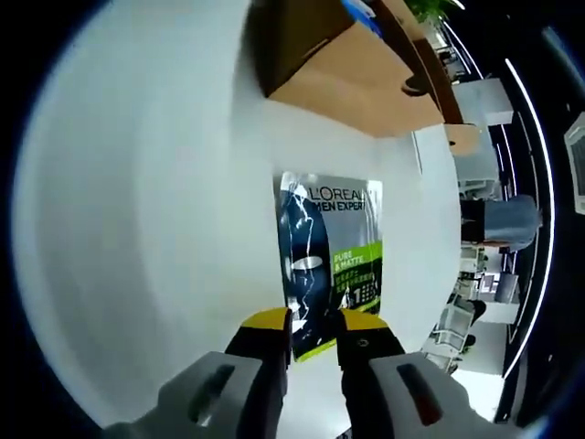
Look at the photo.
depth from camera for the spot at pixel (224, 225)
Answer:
11.3 centimeters
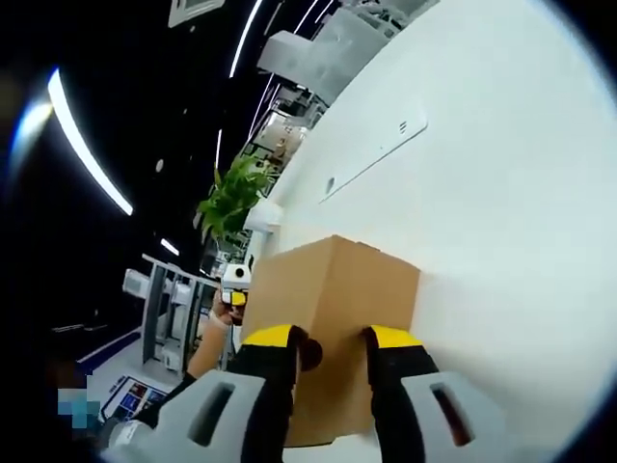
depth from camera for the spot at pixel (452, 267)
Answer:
13.8 centimeters
